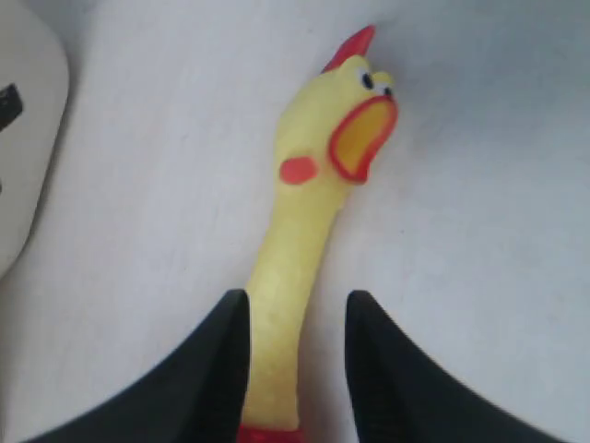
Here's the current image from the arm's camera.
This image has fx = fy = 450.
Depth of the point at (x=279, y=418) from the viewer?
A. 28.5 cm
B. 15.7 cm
B
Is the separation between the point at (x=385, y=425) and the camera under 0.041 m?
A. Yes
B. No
B
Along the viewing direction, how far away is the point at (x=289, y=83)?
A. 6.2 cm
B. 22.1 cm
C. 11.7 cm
B
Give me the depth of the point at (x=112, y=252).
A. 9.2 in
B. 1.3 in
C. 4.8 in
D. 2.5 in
A
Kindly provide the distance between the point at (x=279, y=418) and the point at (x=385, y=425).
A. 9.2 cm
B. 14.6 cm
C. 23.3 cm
A
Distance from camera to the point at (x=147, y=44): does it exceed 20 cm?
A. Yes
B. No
A
